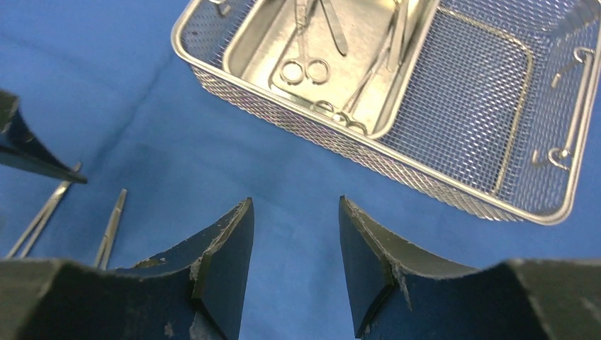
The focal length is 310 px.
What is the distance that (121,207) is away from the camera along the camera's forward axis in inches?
10.75

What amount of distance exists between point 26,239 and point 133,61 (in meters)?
0.191

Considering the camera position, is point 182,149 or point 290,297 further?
point 182,149

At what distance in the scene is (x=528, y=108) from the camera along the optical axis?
0.329 metres

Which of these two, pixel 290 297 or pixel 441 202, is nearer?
pixel 290 297

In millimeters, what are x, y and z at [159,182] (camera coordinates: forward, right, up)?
(282, -129, -10)

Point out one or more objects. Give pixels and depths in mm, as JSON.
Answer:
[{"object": "tray", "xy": [368, 152], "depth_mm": 251}]

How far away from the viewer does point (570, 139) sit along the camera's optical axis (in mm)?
250

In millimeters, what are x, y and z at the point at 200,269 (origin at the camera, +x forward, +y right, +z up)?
(69, -22, -22)

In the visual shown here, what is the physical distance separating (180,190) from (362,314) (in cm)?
22.9

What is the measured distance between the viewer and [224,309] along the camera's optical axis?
0.289ft

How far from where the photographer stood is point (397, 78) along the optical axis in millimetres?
319

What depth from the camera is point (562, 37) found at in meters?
0.330

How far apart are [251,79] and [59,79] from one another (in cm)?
19.0

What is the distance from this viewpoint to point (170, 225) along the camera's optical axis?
0.896 feet

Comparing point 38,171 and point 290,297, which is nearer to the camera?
point 38,171

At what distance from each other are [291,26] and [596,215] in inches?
14.47

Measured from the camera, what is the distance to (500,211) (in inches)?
9.55
